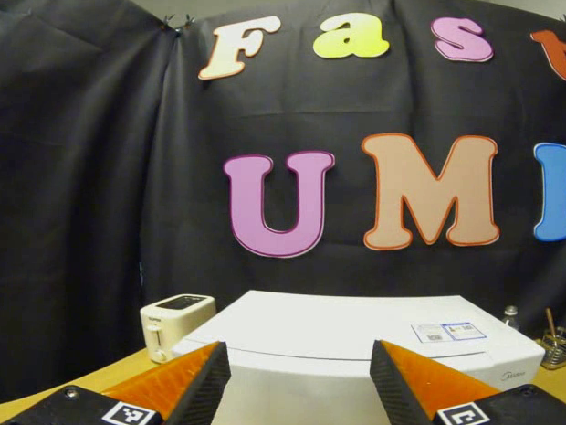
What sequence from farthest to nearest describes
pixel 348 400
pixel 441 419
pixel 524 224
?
pixel 524 224
pixel 348 400
pixel 441 419

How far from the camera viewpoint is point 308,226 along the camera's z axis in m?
0.704

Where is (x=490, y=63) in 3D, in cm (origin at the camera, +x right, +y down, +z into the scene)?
(59.8, -50.0, 58.3)

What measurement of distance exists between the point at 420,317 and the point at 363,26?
0.892 metres

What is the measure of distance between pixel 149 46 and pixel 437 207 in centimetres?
114.7

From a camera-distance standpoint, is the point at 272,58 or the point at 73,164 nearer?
the point at 73,164

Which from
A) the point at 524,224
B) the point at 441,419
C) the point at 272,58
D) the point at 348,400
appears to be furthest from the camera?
the point at 272,58

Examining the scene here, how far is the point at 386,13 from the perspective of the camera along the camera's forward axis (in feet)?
2.220

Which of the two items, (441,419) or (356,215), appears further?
(356,215)

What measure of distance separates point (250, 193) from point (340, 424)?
24.90 inches

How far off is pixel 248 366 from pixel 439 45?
3.185 feet

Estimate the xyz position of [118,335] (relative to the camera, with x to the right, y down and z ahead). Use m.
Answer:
(-0.537, 0.446, 0.756)

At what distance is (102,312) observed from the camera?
0.715 m

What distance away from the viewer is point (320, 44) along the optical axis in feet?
2.418

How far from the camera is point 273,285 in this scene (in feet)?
2.357

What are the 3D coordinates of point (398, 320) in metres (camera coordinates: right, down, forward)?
(0.163, 0.174, 0.365)

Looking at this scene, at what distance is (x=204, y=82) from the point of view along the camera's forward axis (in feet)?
2.828

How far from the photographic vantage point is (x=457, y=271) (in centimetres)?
59.5

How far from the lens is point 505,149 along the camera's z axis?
22.63 inches

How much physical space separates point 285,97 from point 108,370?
929 millimetres

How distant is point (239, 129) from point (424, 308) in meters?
0.682

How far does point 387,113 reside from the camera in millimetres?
665
